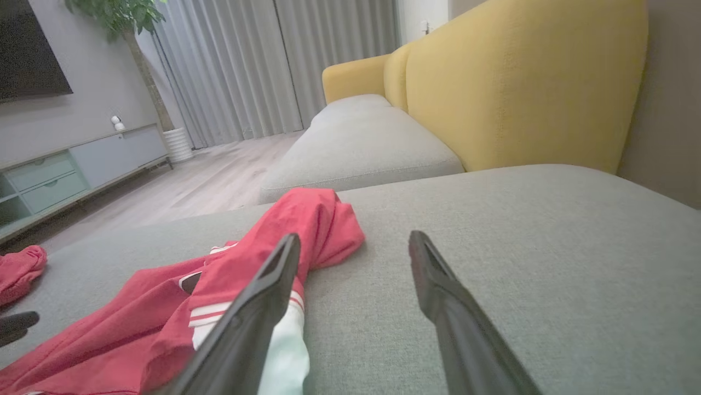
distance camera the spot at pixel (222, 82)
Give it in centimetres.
It's 344.4 centimetres away.
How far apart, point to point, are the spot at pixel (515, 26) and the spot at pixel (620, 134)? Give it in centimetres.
Just about 32.8 centimetres.
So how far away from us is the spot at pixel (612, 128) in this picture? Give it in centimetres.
Around 54.5 centimetres.
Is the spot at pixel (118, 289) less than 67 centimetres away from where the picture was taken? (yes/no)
Yes
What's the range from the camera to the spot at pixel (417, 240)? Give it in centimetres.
Close to 10.1 centimetres.
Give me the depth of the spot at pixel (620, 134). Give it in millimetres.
Approximately 552 millimetres.
